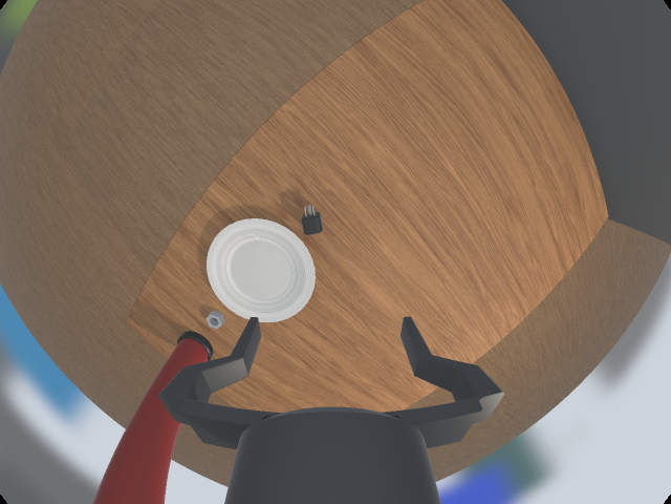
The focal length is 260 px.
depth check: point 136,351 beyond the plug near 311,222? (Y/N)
Y
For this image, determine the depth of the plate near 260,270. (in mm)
approx. 452 millimeters
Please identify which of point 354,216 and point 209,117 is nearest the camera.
point 354,216
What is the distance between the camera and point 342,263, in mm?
approx. 456 millimeters
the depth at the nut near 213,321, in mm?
approx. 486 millimeters
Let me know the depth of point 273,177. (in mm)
approx. 403 millimeters
